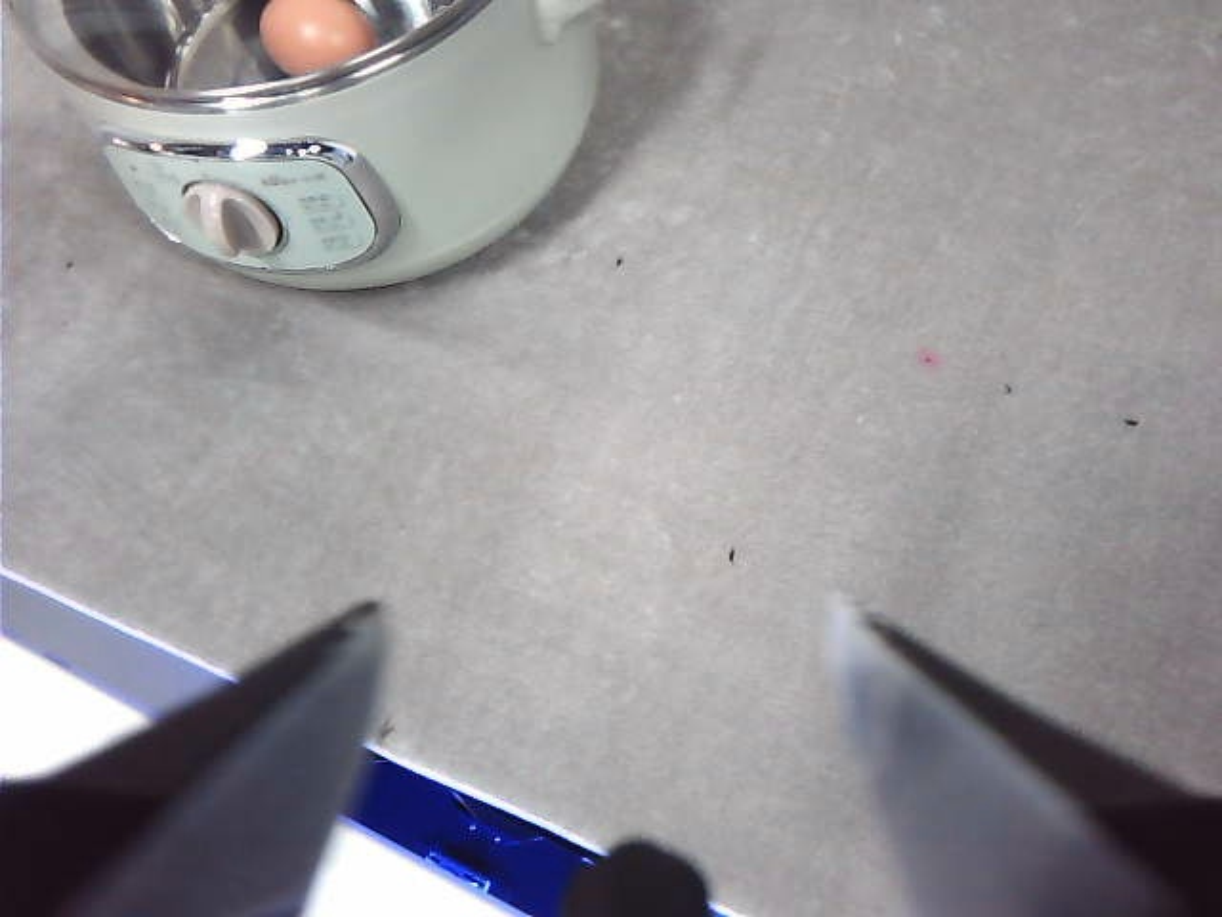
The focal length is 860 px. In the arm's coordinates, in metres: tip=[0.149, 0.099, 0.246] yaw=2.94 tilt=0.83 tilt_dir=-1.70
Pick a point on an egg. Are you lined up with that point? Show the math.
Egg: at (316, 31)
Going straight down, the gripper lands at: (668, 799)
Offset right in the image ≈ -0.164 m
Offset up in the image ≈ 0.337 m
Image right, in the arm's axes = (cos(yaw), sin(yaw)) = (cos(2.94), sin(2.94)) = (-0.980, 0.200)
Image up, in the arm's axes = (-sin(yaw), cos(yaw)) = (-0.200, -0.980)
Move = offset right * image right + offset up * image up = -0.164 * (-0.980, 0.200) + 0.337 * (-0.200, -0.980) = (0.093, -0.363) m
Target = tip + move = (0.149, 0.099) + (0.093, -0.363) = (0.242, -0.264) m
Length of the move = sqrt(0.093^2 + (-0.363)^2) = 0.375 m
Lined up (within 0.02 m)? 0.375 >= 0.02, so no
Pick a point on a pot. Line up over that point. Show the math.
Pot: at (346, 172)
Going straight down, the gripper lands at: (668, 799)
Offset right in the image ≈ -0.123 m
Offset up in the image ≈ 0.224 m
Image right, in the arm's axes = (cos(yaw), sin(yaw)) = (cos(2.94), sin(2.94)) = (-0.980, 0.200)
Image up, in the arm's axes = (-sin(yaw), cos(yaw)) = (-0.200, -0.980)
Move = offset right * image right + offset up * image up = -0.123 * (-0.980, 0.200) + 0.224 * (-0.200, -0.980) = (0.076, -0.244) m
Target = tip + move = (0.149, 0.099) + (0.076, -0.244) = (0.225, -0.145) m
Length of the move = sqrt(0.076^2 + (-0.244)^2) = 0.256 m
Lined up before moving (within 0.02 m)? 0.256 >= 0.02, so no
